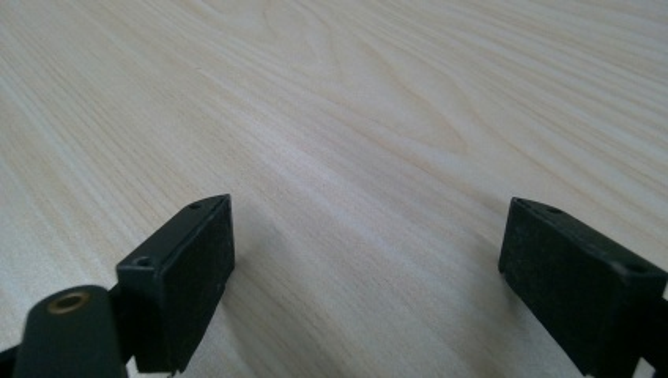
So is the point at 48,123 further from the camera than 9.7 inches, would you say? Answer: No.
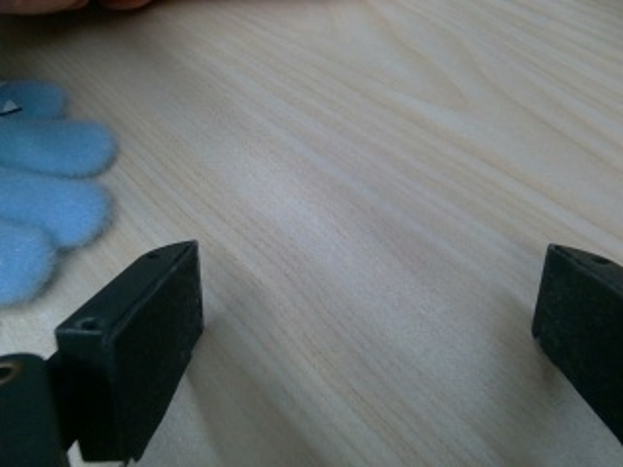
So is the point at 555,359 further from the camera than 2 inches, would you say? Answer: Yes.
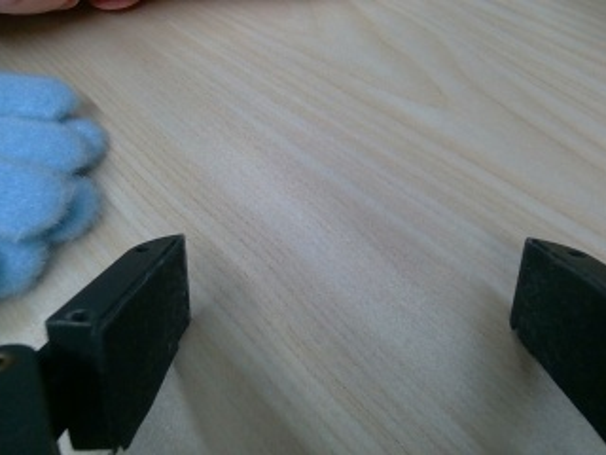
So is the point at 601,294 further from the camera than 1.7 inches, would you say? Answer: Yes.
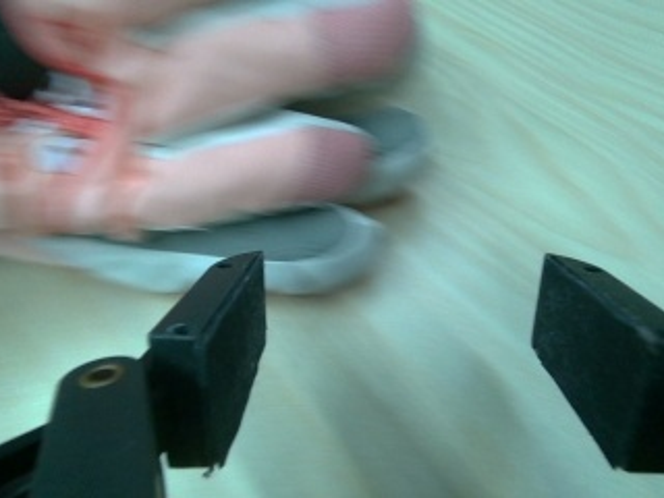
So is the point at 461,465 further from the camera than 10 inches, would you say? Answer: No.
